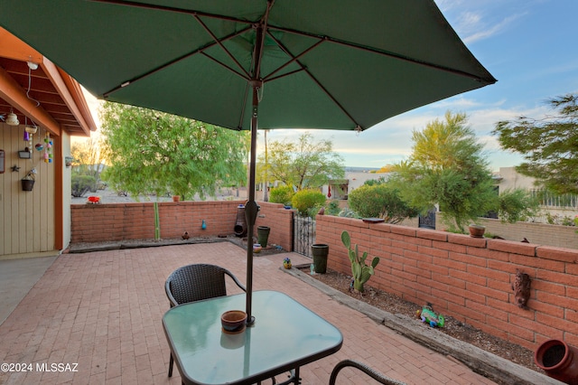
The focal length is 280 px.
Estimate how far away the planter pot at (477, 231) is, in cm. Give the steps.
Endpoints: (468, 230), (485, 230)
Actual size ~ 16.4 cm
Size in pixels = 485 - 468 = 17 px
Depth = focal length * actual size / size in pixels = 280 * 16.4 / 17 = 270.1 cm
